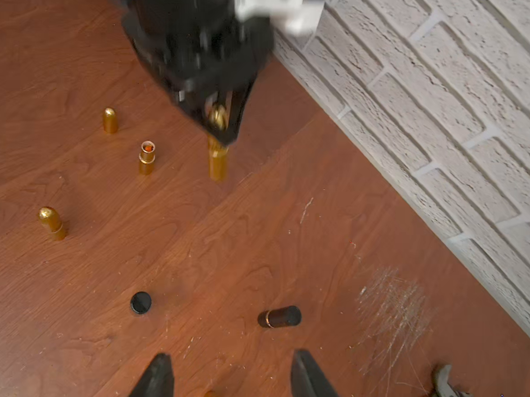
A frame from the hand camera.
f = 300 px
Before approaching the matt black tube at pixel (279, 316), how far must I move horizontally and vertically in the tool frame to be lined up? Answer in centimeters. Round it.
right by 4 cm, down by 18 cm
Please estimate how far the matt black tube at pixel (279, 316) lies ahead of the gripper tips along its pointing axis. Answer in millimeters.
197 mm
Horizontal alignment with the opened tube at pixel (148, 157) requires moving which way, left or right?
left
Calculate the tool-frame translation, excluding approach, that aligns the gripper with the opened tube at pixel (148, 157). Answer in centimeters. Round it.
left by 12 cm, down by 4 cm
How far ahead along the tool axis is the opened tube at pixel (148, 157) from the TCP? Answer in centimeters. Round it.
31 cm
